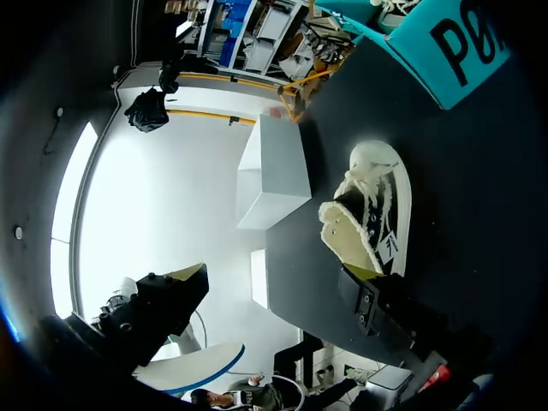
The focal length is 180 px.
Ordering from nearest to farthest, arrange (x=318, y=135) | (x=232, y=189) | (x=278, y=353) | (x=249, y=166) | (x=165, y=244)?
(x=318, y=135)
(x=249, y=166)
(x=278, y=353)
(x=165, y=244)
(x=232, y=189)

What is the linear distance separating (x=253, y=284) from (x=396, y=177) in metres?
1.434

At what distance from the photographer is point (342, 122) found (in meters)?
0.372

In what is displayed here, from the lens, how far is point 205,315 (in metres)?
1.243

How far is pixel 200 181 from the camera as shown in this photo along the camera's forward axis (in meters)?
1.595

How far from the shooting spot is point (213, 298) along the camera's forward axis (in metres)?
1.321

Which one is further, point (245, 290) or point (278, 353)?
point (245, 290)

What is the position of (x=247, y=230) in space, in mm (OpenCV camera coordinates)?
(-257, 243, 1612)

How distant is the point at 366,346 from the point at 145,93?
1913 millimetres

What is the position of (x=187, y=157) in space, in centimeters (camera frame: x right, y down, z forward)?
(-87.8, -47.1, 161.8)

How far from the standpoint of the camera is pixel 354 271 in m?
0.091

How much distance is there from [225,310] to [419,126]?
5.470 feet

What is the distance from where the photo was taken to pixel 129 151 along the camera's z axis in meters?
1.403

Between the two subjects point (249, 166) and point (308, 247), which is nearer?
point (308, 247)

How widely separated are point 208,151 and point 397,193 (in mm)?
1814

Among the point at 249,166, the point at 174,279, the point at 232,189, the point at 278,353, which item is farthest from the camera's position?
the point at 232,189

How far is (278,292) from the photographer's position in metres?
0.636

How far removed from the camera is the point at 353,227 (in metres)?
0.259

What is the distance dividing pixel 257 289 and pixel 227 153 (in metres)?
1.343

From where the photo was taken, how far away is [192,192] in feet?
5.041

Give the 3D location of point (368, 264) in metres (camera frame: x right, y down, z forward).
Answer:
(0.150, 0.097, 0.250)

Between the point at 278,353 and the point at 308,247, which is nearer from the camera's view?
the point at 308,247

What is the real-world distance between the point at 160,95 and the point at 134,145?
0.754 meters
